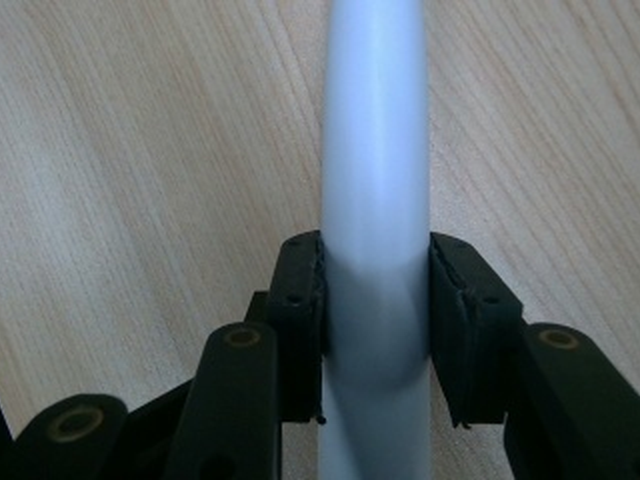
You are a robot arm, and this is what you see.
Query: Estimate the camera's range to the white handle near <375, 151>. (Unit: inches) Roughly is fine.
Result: Roughly 3 inches.
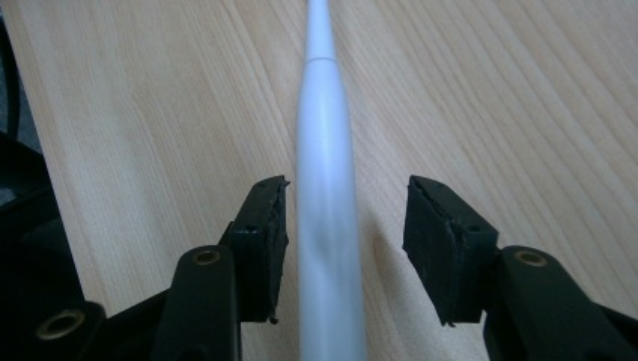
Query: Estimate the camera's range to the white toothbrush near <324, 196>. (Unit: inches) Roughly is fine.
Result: Roughly 5 inches.
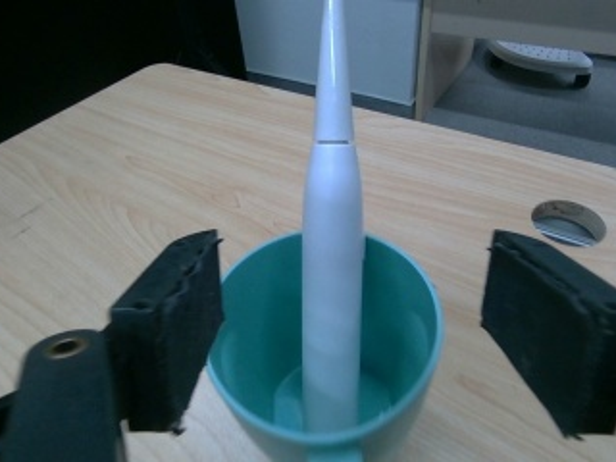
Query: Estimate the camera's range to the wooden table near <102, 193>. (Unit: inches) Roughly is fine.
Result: Roughly 15 inches.
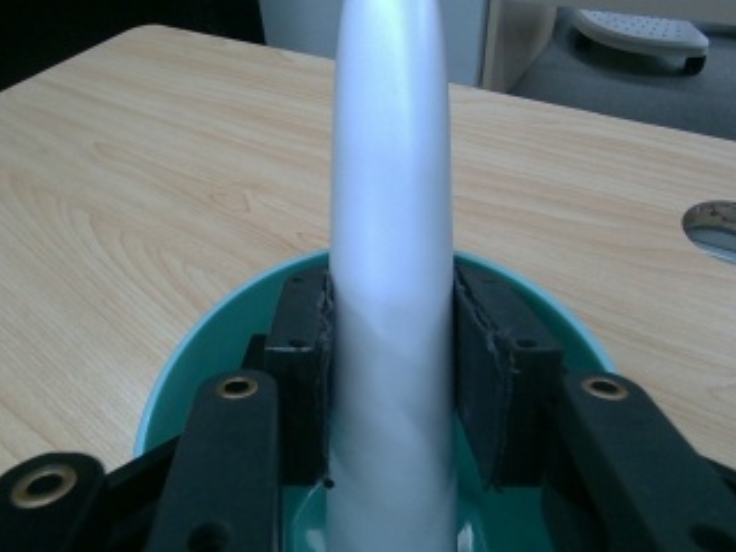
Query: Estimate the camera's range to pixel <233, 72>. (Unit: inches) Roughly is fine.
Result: Roughly 16 inches.
